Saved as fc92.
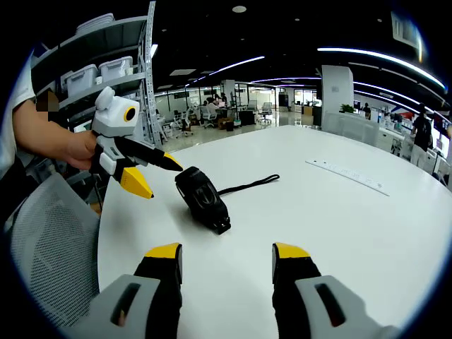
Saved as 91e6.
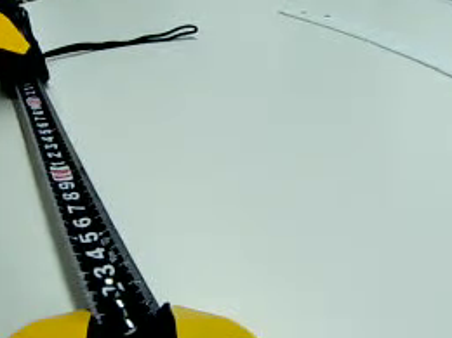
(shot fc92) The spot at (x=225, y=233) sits 0.217 meters from the camera.
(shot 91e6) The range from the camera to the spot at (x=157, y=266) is 0.151 meters.
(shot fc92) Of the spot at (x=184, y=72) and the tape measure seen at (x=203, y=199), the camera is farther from the spot at (x=184, y=72).
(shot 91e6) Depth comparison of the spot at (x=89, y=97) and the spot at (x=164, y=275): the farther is the spot at (x=89, y=97).
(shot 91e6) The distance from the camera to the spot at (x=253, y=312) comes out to 0.136 meters.
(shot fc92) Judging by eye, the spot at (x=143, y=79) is 0.774 meters from the camera.
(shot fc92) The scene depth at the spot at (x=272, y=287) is 0.132 meters.
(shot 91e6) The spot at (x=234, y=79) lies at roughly 0.299 meters from the camera.
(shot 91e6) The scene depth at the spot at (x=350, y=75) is 0.315 meters.
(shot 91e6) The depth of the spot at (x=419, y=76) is 0.326 meters.
